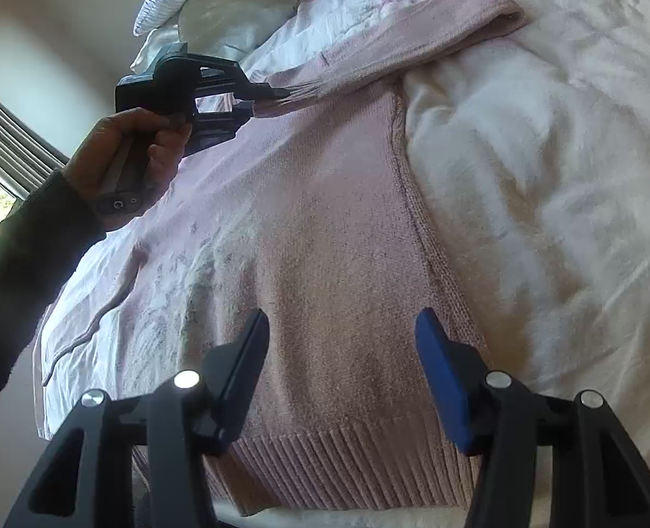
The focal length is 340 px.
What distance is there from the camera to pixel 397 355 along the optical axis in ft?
0.597

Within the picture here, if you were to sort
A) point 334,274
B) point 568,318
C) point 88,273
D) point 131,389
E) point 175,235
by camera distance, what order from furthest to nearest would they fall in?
point 88,273, point 175,235, point 131,389, point 334,274, point 568,318

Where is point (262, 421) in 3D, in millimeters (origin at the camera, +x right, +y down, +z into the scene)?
(-46, 116, 224)

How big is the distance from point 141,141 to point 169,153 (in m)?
0.028

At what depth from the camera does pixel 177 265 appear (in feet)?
1.313

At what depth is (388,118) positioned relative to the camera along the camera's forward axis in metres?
0.264

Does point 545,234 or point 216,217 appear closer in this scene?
point 545,234

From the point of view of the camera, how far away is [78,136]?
1.472 metres

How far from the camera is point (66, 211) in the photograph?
0.198 metres

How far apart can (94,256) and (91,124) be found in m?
1.531

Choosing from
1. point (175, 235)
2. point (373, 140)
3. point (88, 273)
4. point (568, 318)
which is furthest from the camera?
point (88, 273)

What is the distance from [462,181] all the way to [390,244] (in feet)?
0.208

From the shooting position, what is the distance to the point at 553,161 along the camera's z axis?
169 mm

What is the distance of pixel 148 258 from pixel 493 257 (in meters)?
0.489

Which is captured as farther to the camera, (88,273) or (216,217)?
(88,273)

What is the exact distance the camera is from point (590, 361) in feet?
0.429

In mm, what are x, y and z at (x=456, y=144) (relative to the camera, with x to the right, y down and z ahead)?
(94, -85, 215)

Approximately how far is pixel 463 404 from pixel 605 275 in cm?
13.4

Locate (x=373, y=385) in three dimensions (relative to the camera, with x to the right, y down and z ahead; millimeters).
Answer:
(28, 72, 186)

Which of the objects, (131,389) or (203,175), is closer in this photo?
(131,389)

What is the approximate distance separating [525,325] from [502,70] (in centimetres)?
21.9

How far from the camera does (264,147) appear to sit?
1.279 ft

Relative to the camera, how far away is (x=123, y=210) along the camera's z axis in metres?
0.225
